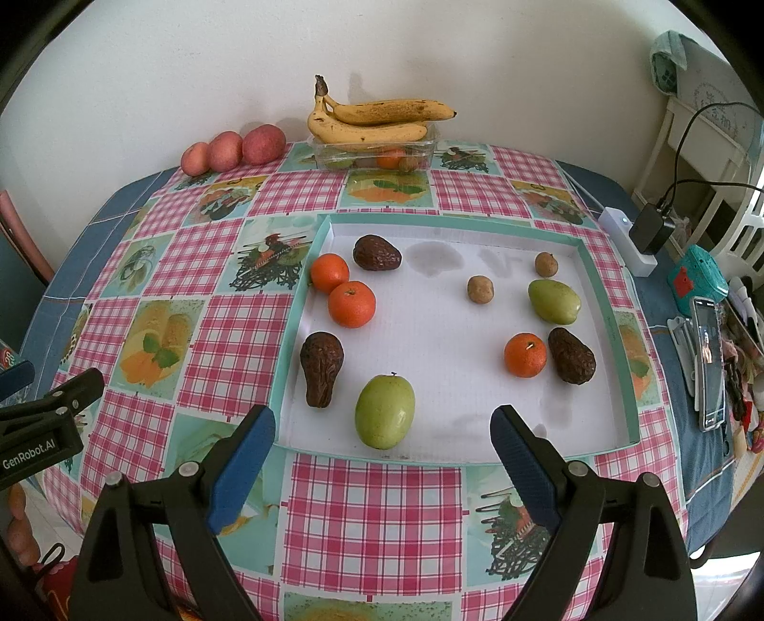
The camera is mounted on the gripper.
<question>Of the green pear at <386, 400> and the white tray at <428, 335>, which object has the smaller physical size?
(A) the green pear
(B) the white tray</question>
<answer>(A) the green pear</answer>
<question>The green pear at <386, 400> needs to end up where the white tray at <428, 335> is; how far left/right, up/down and forward/back should it go by the camera's axes?
(A) left: 36 mm, down: 39 mm and forward: 61 mm
(B) right: 36 mm, down: 39 mm and forward: 61 mm
(C) right: 36 mm, up: 39 mm and forward: 61 mm
(D) left: 36 mm, up: 39 mm and forward: 61 mm</question>
<answer>(C) right: 36 mm, up: 39 mm and forward: 61 mm</answer>
